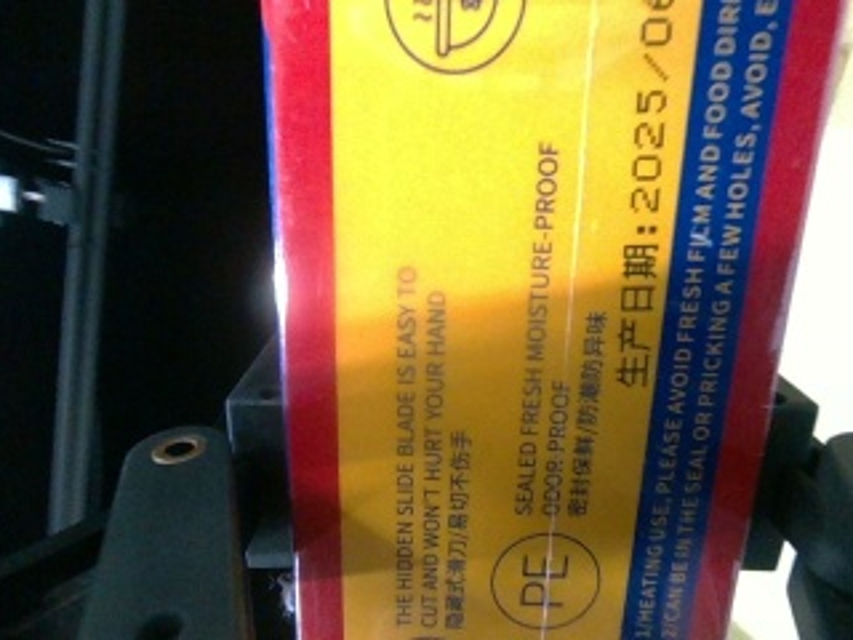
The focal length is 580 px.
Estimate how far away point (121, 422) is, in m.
0.834
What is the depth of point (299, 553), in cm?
7.5
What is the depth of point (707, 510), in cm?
7.2
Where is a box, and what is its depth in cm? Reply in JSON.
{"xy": [550, 321], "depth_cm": 6.5}
